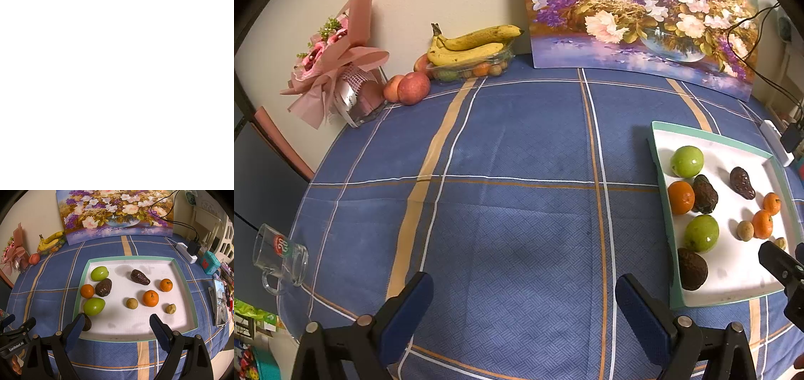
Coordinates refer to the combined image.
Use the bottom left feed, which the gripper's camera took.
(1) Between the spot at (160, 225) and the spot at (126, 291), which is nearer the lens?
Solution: the spot at (126, 291)
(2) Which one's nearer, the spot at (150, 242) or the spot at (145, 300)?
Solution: the spot at (145, 300)
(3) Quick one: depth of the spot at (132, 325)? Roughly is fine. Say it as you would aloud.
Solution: seven inches
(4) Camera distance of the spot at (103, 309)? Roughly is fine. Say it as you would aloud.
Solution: eight inches
